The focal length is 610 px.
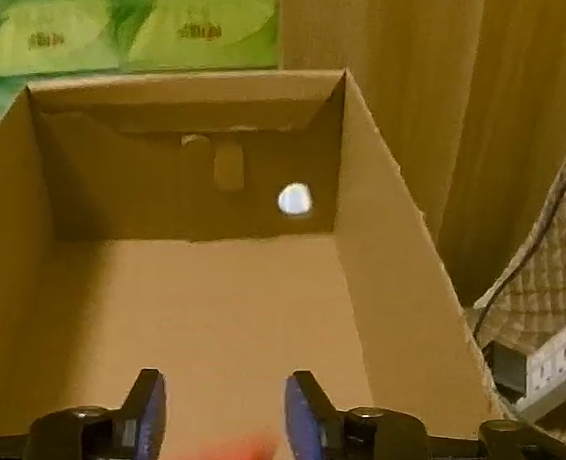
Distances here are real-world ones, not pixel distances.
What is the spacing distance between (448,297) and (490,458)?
5.43 inches

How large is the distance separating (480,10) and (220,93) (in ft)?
1.60

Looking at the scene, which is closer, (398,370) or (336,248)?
(398,370)

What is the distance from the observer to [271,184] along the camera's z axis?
0.42 meters

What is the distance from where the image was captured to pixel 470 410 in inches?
7.57

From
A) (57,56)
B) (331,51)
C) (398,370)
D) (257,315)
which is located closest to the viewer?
(398,370)

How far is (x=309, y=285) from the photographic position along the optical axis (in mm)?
412

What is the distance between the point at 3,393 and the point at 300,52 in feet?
1.77

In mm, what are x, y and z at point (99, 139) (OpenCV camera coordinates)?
(-119, -59, 389)

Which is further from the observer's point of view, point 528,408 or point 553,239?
point 553,239

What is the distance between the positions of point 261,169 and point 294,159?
23 mm

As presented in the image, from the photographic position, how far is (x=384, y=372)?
31.3cm

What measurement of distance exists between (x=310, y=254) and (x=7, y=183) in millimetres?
211

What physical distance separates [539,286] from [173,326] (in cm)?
58.3

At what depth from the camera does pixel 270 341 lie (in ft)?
1.22

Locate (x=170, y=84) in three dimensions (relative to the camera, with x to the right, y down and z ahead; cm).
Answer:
(-6.8, -9.0, 37.2)

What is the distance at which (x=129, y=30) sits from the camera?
0.47 m

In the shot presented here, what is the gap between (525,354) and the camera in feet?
2.49

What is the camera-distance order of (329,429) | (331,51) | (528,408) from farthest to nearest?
(331,51) > (528,408) > (329,429)

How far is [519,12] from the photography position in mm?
726

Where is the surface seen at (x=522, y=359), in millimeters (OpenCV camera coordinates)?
(292, 154, 702)

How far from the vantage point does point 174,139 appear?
39.5cm
